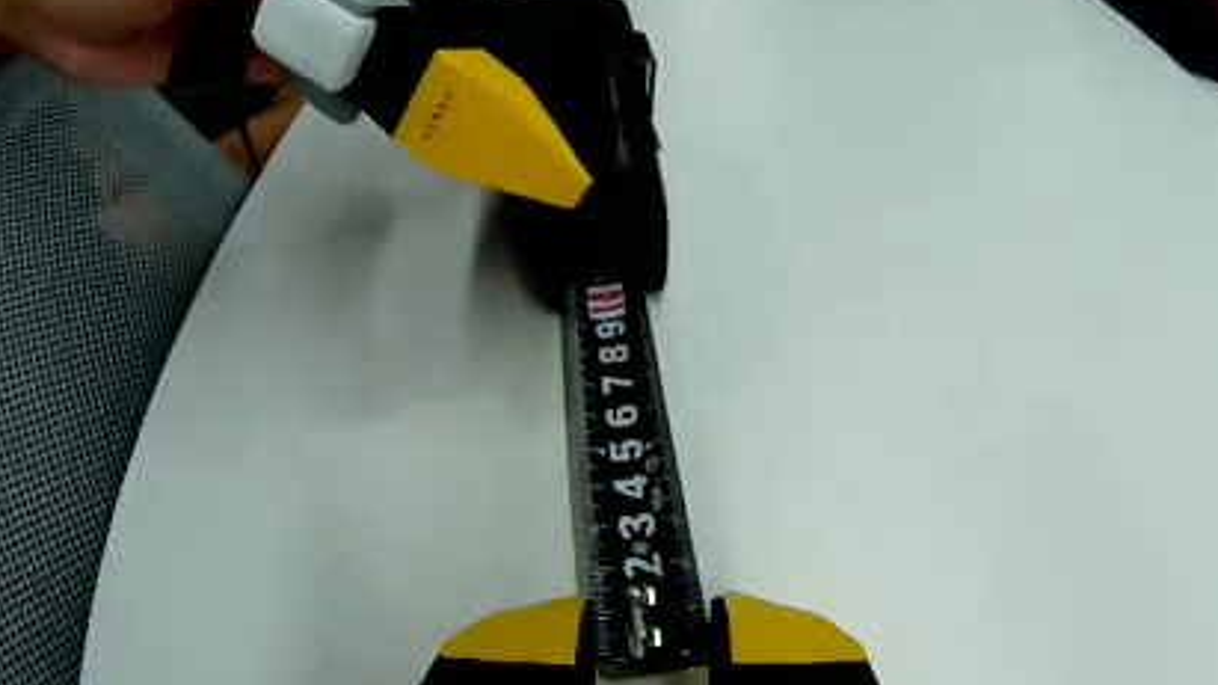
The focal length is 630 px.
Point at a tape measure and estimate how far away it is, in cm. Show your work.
Location: (629, 502)
Opposite edges: (576, 485), (675, 470)
Apparent size = sqrt((675 - 576)^2 + (485 - 470)^2) = 100 px
True size: about 2.2 cm
Distance = focal length * true size / apparent size = 630 * 2.2 / 100 = 13.9 cm
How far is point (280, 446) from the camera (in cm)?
17.7
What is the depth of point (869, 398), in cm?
16.5
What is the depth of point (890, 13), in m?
0.325
